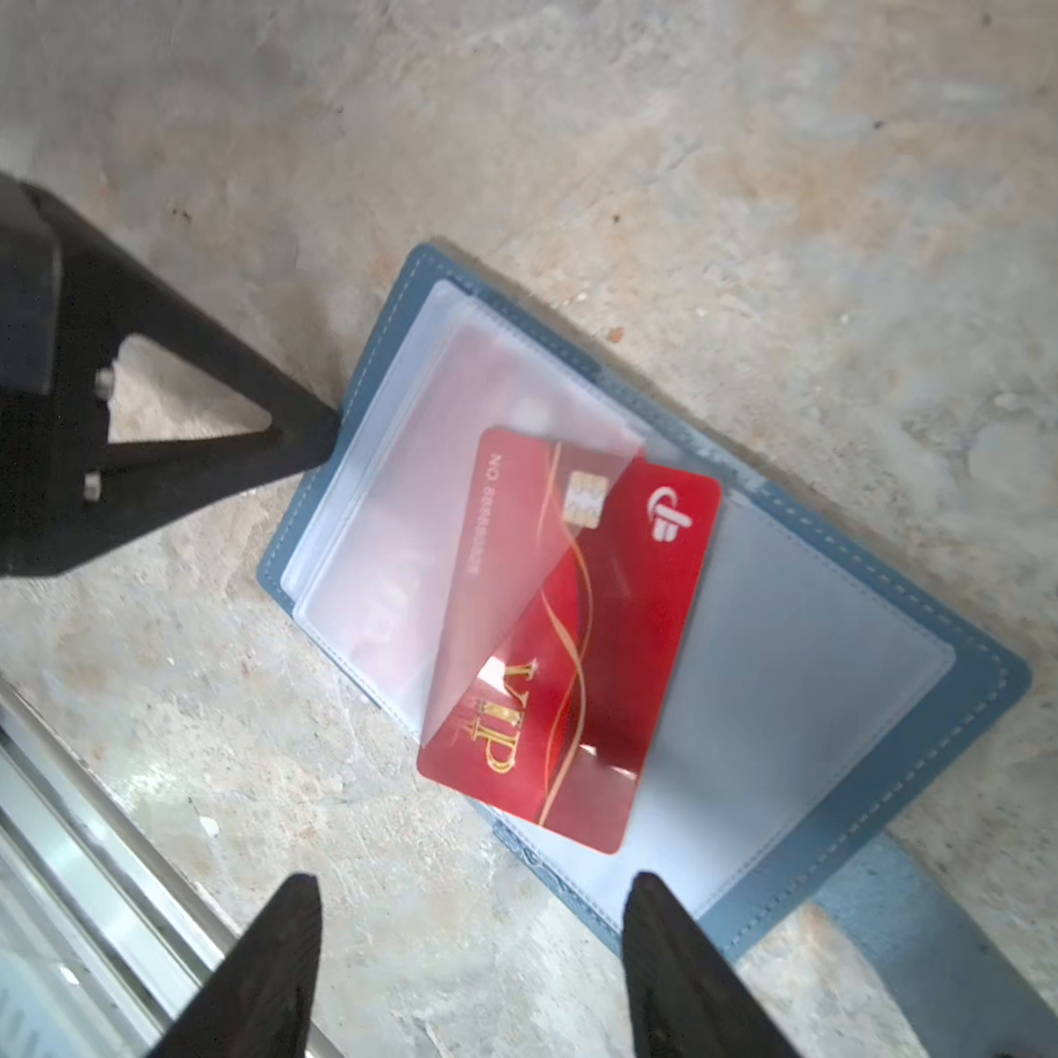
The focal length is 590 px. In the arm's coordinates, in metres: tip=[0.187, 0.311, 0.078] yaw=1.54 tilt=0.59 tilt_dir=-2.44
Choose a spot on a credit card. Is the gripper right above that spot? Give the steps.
Credit card: pixel (569, 642)
Going straight down, the gripper lands at: (548, 784)
Error right in the picture ~ 0.006 m
Error up in the picture ~ 0.033 m
Picture right, in the arm's axes = (cos(yaw), sin(yaw)) = (cos(1.54), sin(1.54)) = (0.031, 1.000)
Picture up, in the arm's axes = (-sin(yaw), cos(yaw)) = (-1.000, 0.031)
Move = error right * picture right + error up * picture up = 0.006 * (0.031, 1.000) + 0.033 * (-1.000, 0.031) = (-0.033, 0.007) m
New position = tip + move = (0.187, 0.311) + (-0.033, 0.007) = (0.154, 0.318) m
Length of the move = sqrt((-0.033)**2 + 0.007**2) = 0.034 m
Lined up (within 0.02 m)? 0.034 >= 0.02, so no
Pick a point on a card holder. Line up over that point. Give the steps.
Card holder: pixel (987, 673)
Going straight down, the gripper lands at: (548, 784)
Error right in the picture ~ 0.085 m
Error up in the picture ~ 0.032 m
Picture right, in the arm's axes = (cos(yaw), sin(yaw)) = (cos(1.54), sin(1.54)) = (0.031, 1.000)
Picture up, in the arm's axes = (-sin(yaw), cos(yaw)) = (-1.000, 0.031)
Move = error right * picture right + error up * picture up = 0.085 * (0.031, 1.000) + 0.032 * (-1.000, 0.031) = (-0.029, 0.086) m
New position = tip + move = (0.187, 0.311) + (-0.029, 0.086) = (0.158, 0.397) m
Length of the move = sqrt((-0.029)**2 + 0.086**2) = 0.091 m
Already lined up (within 0.02 m)? 0.091 >= 0.02, so no
